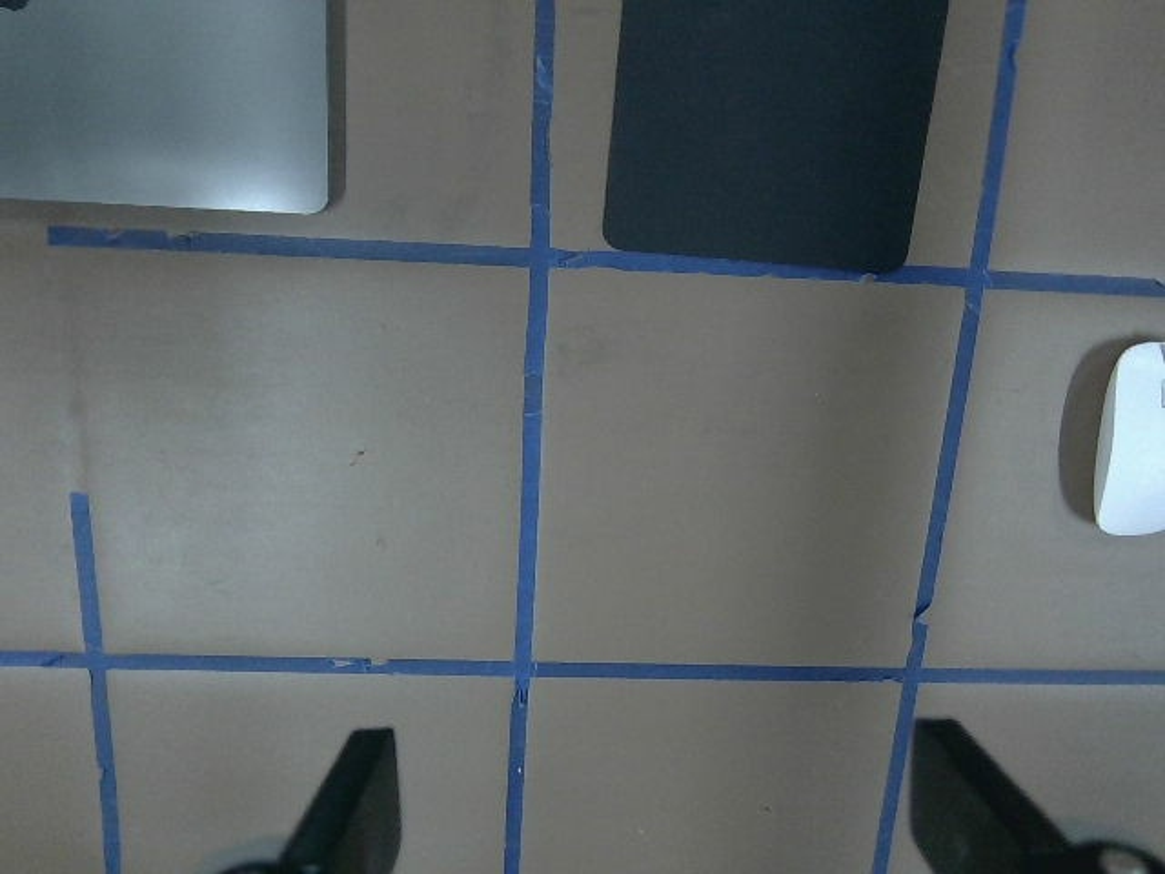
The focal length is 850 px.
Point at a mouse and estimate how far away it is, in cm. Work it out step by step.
Position in the image: (1133, 439)
Endpoints: (1129, 346), (1129, 536)
Size in pixels = 536 − 346 = 190 px
Actual size ≈ 11.1 cm
Distance from the camera = focal length × actual size ÷ size in pixels = 850 × 11.1 ÷ 190 = 49.7 cm
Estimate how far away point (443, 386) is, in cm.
46.1
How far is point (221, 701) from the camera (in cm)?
49.9
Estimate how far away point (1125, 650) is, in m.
0.525
